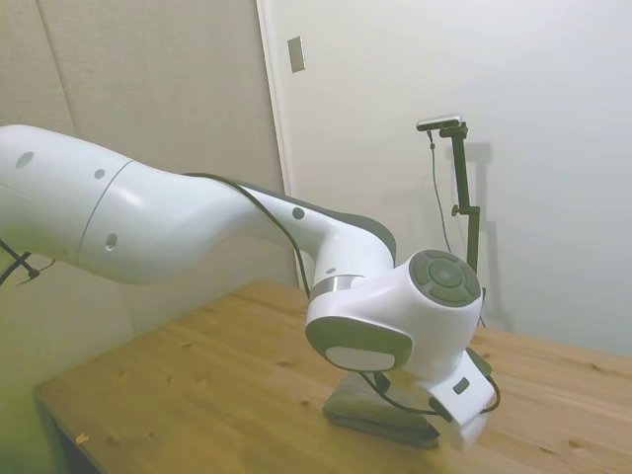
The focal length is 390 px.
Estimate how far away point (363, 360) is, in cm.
38.8
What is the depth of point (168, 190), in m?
0.337
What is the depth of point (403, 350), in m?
0.373
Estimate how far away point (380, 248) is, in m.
0.443
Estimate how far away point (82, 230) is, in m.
0.310
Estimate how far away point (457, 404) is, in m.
0.424
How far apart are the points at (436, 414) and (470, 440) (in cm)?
5.0
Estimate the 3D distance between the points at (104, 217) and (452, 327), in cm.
31.1
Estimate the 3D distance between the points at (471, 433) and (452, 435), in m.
0.045
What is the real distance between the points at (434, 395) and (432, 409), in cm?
7.1
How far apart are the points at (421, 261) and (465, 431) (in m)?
0.214
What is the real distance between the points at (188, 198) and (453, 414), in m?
0.355
